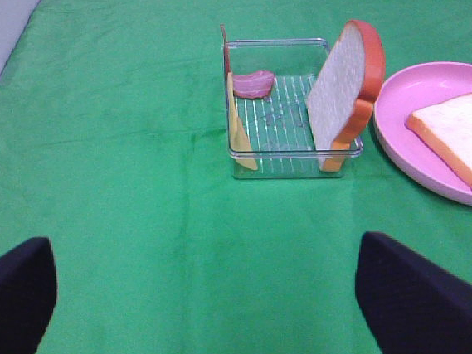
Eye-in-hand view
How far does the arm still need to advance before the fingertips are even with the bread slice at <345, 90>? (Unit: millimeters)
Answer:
Estimated 290mm.
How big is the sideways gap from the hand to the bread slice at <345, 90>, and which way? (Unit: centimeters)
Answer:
Approximately 14.0cm to the right.
